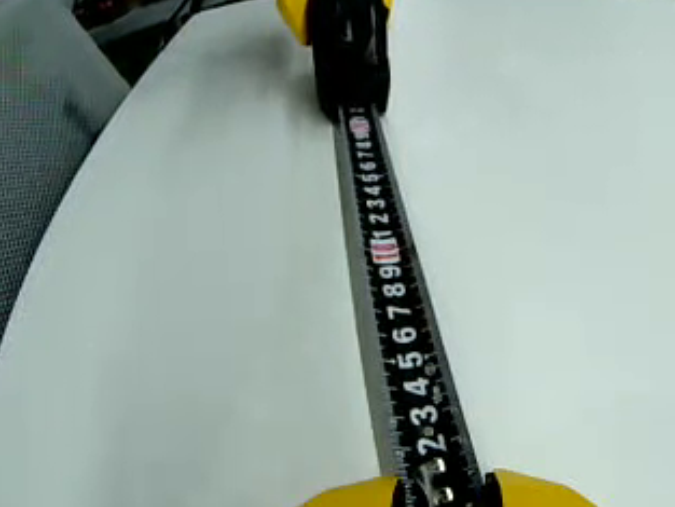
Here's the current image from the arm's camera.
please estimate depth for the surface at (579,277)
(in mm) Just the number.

166

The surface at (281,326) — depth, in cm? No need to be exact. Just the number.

18

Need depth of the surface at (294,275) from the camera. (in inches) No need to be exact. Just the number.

8

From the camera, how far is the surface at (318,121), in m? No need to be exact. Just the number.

0.29

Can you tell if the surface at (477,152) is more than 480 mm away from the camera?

No

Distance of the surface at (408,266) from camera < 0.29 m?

Yes

